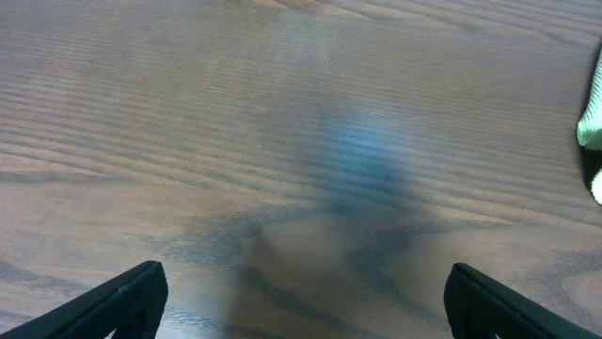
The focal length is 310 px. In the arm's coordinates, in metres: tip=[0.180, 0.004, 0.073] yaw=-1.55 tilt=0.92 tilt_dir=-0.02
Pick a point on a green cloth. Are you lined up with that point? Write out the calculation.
Green cloth: pixel (586, 133)
Spot straight below the gripper: (291, 297)
Offset right in the image ~ 0.219 m
Offset up in the image ~ 0.117 m
Image right, in the arm's axes = (cos(yaw), sin(yaw)) = (cos(-1.55), sin(-1.55)) = (0.021, -1.000)
Image up, in the arm's axes = (-sin(yaw), cos(yaw)) = (1.000, 0.021)
Move = offset right * image right + offset up * image up = 0.219 * (0.021, -1.000) + 0.117 * (1.000, 0.021) = (0.122, -0.217) m
Target = tip + move = (0.180, 0.004) + (0.122, -0.217) = (0.302, -0.213) m
Distance to move = sqrt(0.122**2 + (-0.217)**2) = 0.249 m
Lined up (within 0.02 m)? 0.249 >= 0.02, so no
